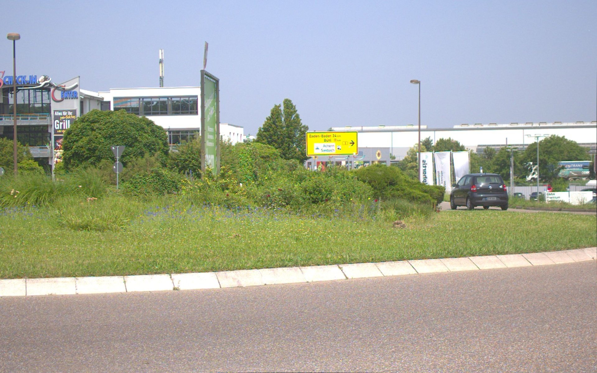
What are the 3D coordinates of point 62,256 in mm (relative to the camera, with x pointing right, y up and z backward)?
(-2851, -890, -12965)

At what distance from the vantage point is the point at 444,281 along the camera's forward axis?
1227 cm

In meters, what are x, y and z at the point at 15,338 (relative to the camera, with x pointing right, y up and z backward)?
(-2.25, -1.24, -8.54)

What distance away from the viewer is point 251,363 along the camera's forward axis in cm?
761

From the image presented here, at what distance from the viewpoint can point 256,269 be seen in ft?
39.5

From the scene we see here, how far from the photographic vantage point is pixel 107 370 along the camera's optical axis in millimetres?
7361

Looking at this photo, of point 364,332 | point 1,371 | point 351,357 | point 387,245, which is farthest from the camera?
point 387,245

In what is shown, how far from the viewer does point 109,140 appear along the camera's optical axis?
59.2m

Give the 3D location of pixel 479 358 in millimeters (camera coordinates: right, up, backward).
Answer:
(1331, -1269, -7741)

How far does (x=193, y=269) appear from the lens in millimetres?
11824

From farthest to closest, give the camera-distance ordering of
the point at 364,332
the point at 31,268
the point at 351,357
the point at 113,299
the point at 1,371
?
1. the point at 31,268
2. the point at 113,299
3. the point at 364,332
4. the point at 351,357
5. the point at 1,371

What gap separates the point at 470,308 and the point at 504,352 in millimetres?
1999

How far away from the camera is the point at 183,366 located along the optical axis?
24.6 feet

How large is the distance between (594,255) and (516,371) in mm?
8106

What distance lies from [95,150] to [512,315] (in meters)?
51.2

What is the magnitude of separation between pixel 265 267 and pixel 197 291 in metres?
0.99

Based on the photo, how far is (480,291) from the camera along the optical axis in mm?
11378

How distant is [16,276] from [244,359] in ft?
14.5

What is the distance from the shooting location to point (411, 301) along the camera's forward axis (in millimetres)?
10624

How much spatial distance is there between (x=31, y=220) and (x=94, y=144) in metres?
43.1

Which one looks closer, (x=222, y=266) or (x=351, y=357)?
(x=351, y=357)

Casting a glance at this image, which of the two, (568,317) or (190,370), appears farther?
(568,317)

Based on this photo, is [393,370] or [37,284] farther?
[37,284]
